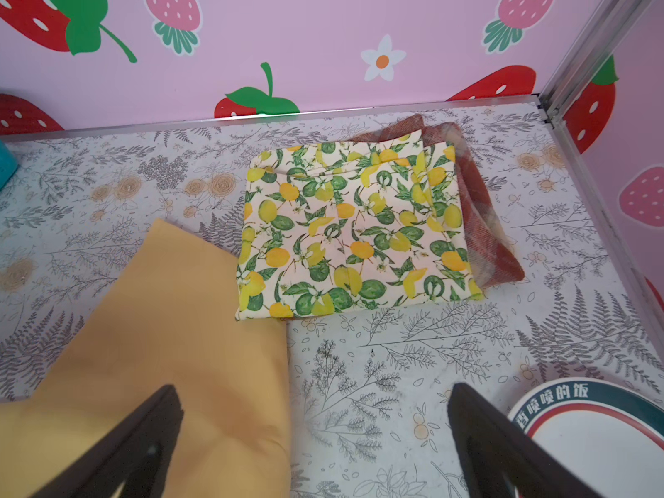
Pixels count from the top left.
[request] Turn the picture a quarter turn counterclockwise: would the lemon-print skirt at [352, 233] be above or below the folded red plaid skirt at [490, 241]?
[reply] below
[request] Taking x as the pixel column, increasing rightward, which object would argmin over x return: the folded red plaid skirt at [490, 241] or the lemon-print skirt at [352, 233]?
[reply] the lemon-print skirt
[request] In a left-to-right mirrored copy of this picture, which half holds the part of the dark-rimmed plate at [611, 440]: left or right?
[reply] left
